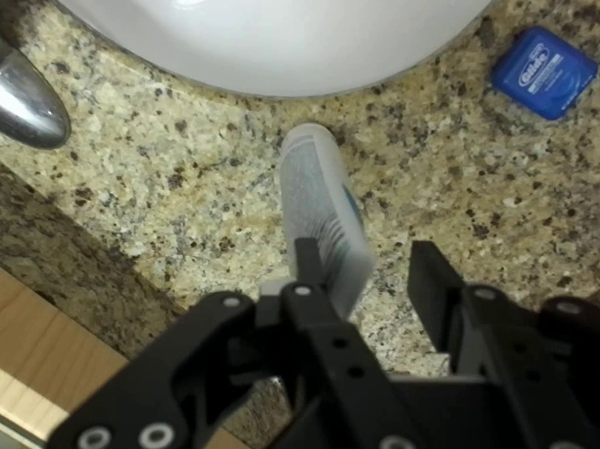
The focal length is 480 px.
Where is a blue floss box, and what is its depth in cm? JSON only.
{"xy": [542, 72], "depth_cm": 28.4}
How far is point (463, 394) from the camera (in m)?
0.092
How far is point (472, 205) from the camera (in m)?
0.341
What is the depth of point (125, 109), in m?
0.318
